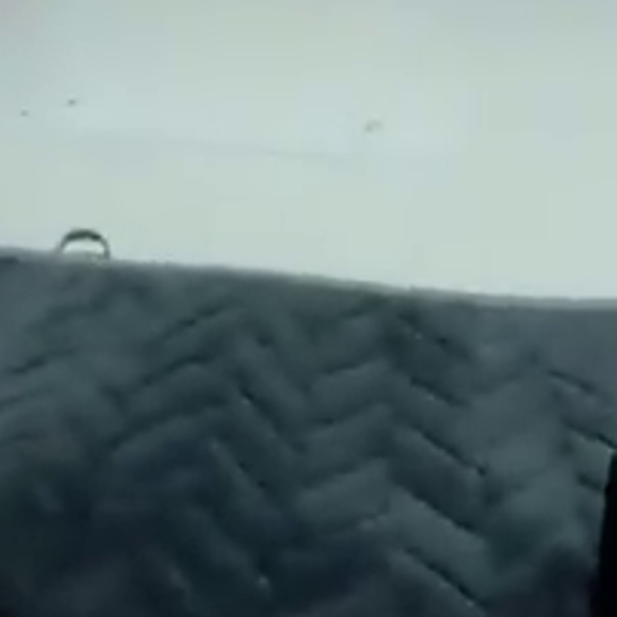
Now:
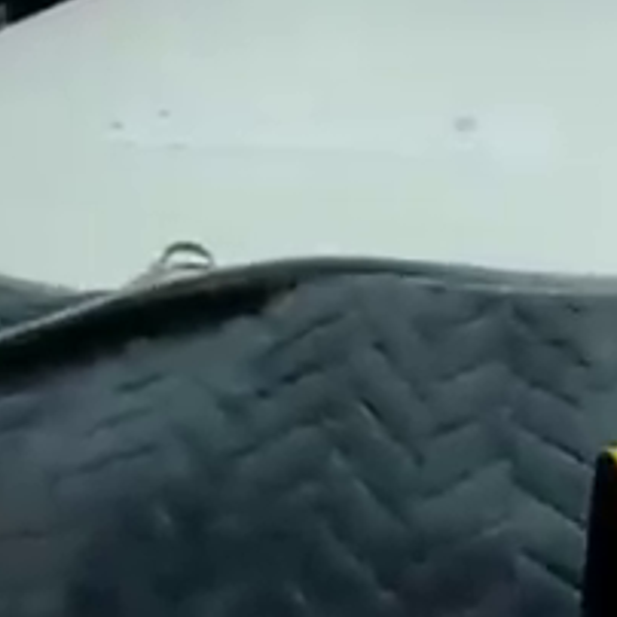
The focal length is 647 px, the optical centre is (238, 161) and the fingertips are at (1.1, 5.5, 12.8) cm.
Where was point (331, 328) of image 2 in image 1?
[218, 320]
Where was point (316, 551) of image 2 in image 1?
[195, 538]
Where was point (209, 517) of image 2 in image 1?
[92, 502]
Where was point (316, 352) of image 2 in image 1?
[201, 343]
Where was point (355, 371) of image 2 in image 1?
[239, 363]
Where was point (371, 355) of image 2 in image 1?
[254, 348]
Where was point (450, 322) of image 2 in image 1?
[333, 318]
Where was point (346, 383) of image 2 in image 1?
[229, 375]
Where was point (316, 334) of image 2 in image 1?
[202, 325]
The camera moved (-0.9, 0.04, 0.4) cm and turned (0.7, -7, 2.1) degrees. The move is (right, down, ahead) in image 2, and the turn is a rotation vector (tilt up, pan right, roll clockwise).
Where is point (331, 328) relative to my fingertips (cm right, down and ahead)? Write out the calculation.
In image 1: (218, 320)
Lens distortion: too large to triangulate
Depth ≈ 19.9 cm
Right of the camera ≈ 2.9 cm
Down from the camera ≈ 5.3 cm
From the fingertips = (right, down, depth) - fingertips = (2.9, 5.3, 19.9) - (1.1, 5.5, 12.8) = (1.8, -0.2, 7.1) cm
Between the fingers? no
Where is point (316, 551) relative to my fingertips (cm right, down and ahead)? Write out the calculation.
In image 1: (195, 538)
Lens distortion: too large to triangulate
Depth ≈ 13.3 cm
Right of the camera ≈ 1.8 cm
Down from the camera ≈ 9.3 cm
From the fingertips = (right, down, depth) - fingertips = (1.8, 9.3, 13.3) - (1.1, 5.5, 12.8) = (0.7, 3.8, 0.5) cm
Between the fingers? no
